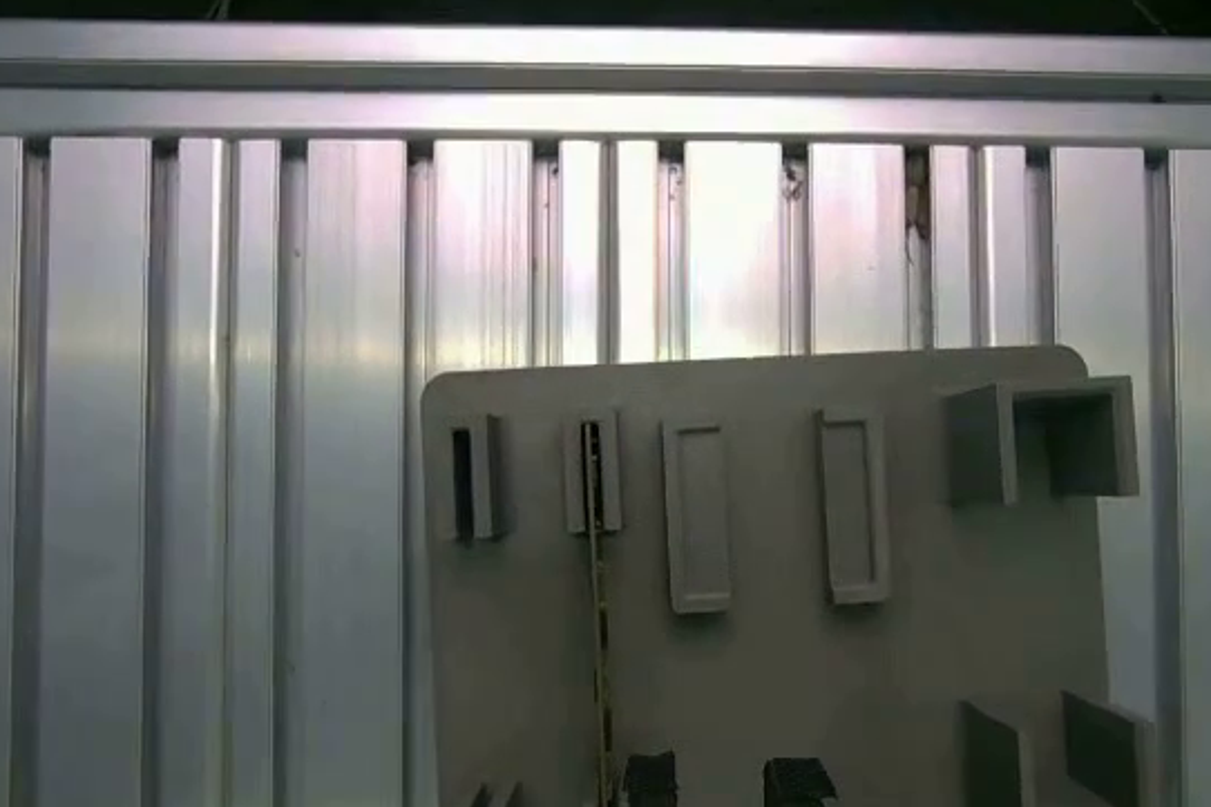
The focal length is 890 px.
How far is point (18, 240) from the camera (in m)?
0.274
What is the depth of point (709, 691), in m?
0.267
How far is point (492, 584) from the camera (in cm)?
26.6
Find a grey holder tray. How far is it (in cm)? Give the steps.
Location: (852, 537)
Opposite edges: (433, 677), (1105, 646)
Apparent span = √((1105 − 433)² + (677 − 646)²) = 673 px
Real span ≈ 20.6 cm
Distance from the camera = focal length × real span / apparent span = 890 × 20.6 / 673 = 27.2 cm
